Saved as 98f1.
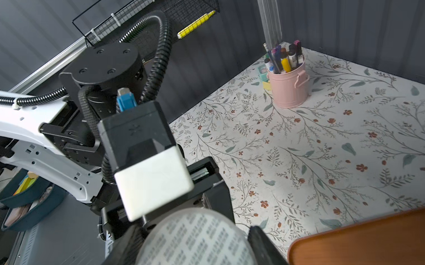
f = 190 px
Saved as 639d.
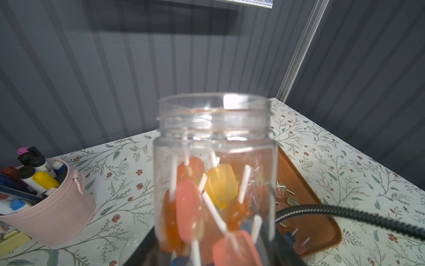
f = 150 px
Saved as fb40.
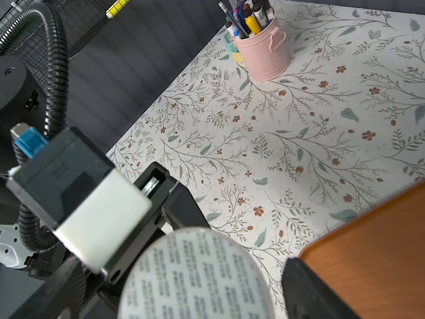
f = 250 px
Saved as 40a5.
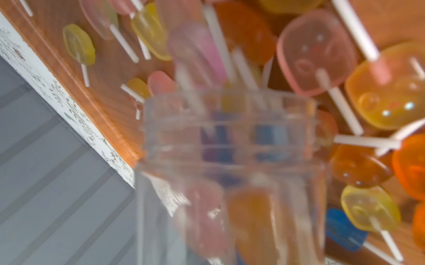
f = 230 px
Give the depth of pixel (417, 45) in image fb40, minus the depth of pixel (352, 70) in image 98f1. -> -0.120m
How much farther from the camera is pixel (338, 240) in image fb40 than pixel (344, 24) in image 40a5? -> 0.298m
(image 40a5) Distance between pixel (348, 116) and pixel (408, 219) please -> 0.056m
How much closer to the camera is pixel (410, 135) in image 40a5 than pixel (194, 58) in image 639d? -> 0.391m
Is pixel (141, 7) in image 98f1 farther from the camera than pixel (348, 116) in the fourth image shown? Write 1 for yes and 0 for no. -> 1
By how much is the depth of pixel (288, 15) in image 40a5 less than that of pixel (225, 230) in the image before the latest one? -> 0.374m
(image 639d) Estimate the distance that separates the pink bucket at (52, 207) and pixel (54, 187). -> 0.028m
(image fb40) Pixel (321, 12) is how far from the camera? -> 0.569m
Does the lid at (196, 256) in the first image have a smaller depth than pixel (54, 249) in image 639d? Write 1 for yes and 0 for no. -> 1
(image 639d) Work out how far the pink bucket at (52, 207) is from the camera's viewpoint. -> 0.230m
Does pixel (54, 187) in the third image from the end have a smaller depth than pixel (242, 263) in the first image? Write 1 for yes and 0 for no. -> 0
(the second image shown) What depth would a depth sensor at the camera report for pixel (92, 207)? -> 0.313m
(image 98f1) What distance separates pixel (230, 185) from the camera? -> 0.486m
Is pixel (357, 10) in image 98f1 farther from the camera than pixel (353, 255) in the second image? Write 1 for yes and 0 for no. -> 1
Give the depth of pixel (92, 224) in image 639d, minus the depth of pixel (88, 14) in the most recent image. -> 0.162m
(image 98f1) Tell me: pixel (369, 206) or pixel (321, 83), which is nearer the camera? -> Pixel (369, 206)
